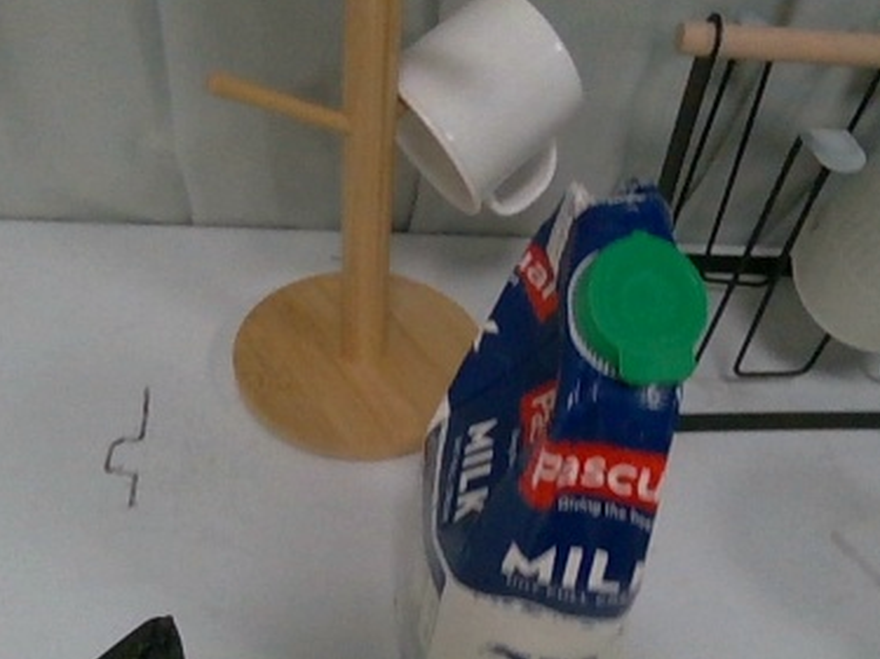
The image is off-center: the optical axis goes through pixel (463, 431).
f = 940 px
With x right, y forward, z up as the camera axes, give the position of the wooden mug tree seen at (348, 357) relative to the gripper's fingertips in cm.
-6.6, 35.7, 5.8

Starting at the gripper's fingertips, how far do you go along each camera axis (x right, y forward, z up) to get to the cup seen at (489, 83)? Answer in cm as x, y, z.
0.1, 26.8, 15.9

